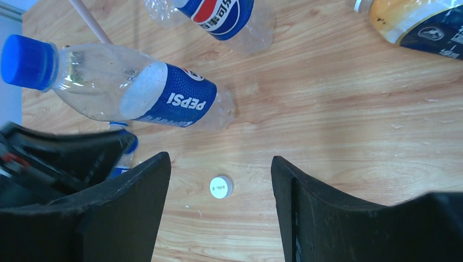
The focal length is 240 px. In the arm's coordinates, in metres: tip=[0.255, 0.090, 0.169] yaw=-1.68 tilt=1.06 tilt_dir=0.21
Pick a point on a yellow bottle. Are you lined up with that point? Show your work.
Yellow bottle: at (419, 24)
Spot straight below the gripper: (289, 155)
Offset right in the picture ~ 0.123 m
Offset up in the picture ~ 0.104 m
Picture right, in the arm's axes = (cos(yaw), sin(yaw)) = (cos(-1.68), sin(-1.68)) = (-0.109, -0.994)
Picture up, in the arm's axes = (-sin(yaw), cos(yaw)) = (0.994, -0.109)
Move = offset right * picture right + offset up * picture up = 0.123 * (-0.109, -0.994) + 0.104 * (0.994, -0.109) = (0.090, -0.134) m
Goal = tip + move = (0.255, 0.090) + (0.090, -0.134) = (0.345, -0.044) m
Length of the move = sqrt(0.090**2 + (-0.134)**2) = 0.161 m
Lined up (within 0.02 m)? 0.161 >= 0.02, so no
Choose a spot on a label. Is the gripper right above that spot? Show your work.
Label: at (182, 106)
Spot straight below the gripper: (289, 155)
Offset right in the picture ~ -0.075 m
Offset up in the picture ~ 0.049 m
Picture right, in the arm's axes = (cos(yaw), sin(yaw)) = (cos(-1.68), sin(-1.68)) = (-0.109, -0.994)
Picture up, in the arm's axes = (-sin(yaw), cos(yaw)) = (0.994, -0.109)
Move = offset right * picture right + offset up * picture up = -0.075 * (-0.109, -0.994) + 0.049 * (0.994, -0.109) = (0.057, 0.069) m
Goal = tip + move = (0.255, 0.090) + (0.057, 0.069) = (0.312, 0.159) m
Length of the move = sqrt(0.057**2 + 0.069**2) = 0.089 m
Lined up (within 0.02 m)? 0.089 >= 0.02, so no
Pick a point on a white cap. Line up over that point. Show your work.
White cap: at (220, 186)
Spot straight below the gripper: (289, 155)
Offset right in the picture ~ -0.090 m
Offset up in the picture ~ -0.042 m
Picture right, in the arm's axes = (cos(yaw), sin(yaw)) = (cos(-1.68), sin(-1.68)) = (-0.109, -0.994)
Picture up, in the arm's axes = (-sin(yaw), cos(yaw)) = (0.994, -0.109)
Move = offset right * picture right + offset up * picture up = -0.090 * (-0.109, -0.994) + (-0.042) * (0.994, -0.109) = (-0.032, 0.094) m
Goal = tip + move = (0.255, 0.090) + (-0.032, 0.094) = (0.223, 0.184) m
Length of the move = sqrt((-0.032)**2 + 0.094**2) = 0.099 m
Lined up already (within 0.02 m)? 0.099 >= 0.02, so no
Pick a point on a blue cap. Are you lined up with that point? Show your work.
Blue cap: at (29, 55)
Spot straight below the gripper: (289, 155)
Offset right in the picture ~ -0.081 m
Offset up in the picture ~ 0.059 m
Picture right, in the arm's axes = (cos(yaw), sin(yaw)) = (cos(-1.68), sin(-1.68)) = (-0.109, -0.994)
Picture up, in the arm's axes = (-sin(yaw), cos(yaw)) = (0.994, -0.109)
Move = offset right * picture right + offset up * picture up = -0.081 * (-0.109, -0.994) + 0.059 * (0.994, -0.109) = (0.067, 0.074) m
Goal = tip + move = (0.255, 0.090) + (0.067, 0.074) = (0.322, 0.164) m
Length of the move = sqrt(0.067**2 + 0.074**2) = 0.100 m
Lined up (within 0.02 m)? 0.100 >= 0.02, so no
